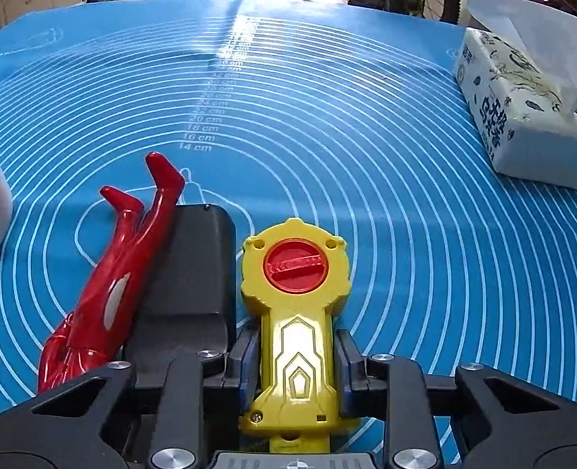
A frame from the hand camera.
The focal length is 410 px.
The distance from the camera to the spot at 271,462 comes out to 57 mm.
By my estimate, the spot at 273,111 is 269 mm from the camera.
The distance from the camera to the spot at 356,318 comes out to 177 mm.
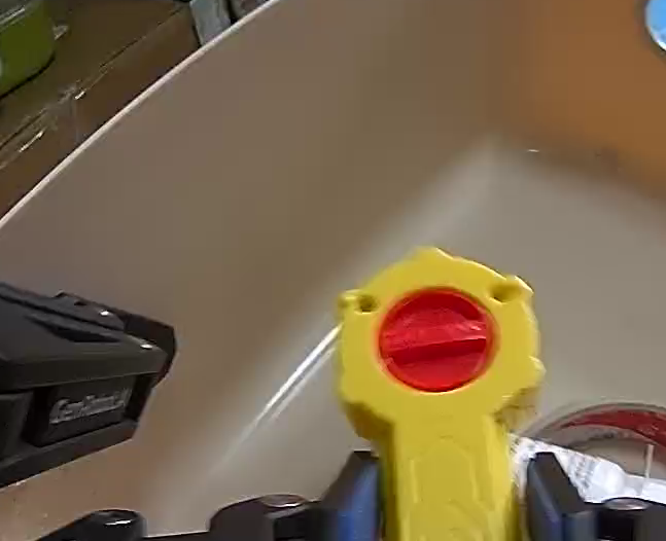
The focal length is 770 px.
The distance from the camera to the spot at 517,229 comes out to 288 mm.
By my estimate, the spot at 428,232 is 290 mm from the camera.
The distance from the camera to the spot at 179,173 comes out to 198 mm.
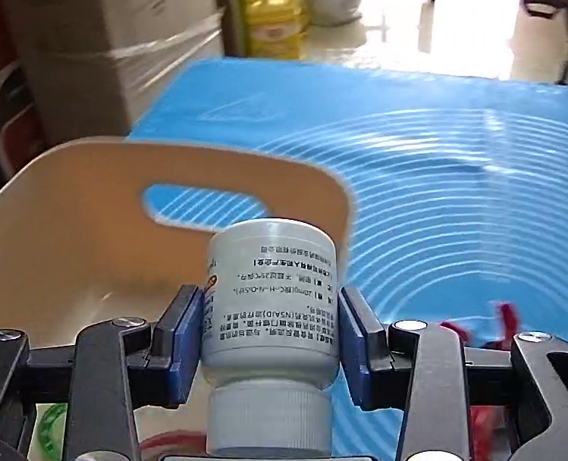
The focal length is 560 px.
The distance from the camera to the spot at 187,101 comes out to 576 mm.
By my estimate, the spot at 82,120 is 1038 mm from the camera.
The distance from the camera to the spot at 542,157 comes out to 455 mm.
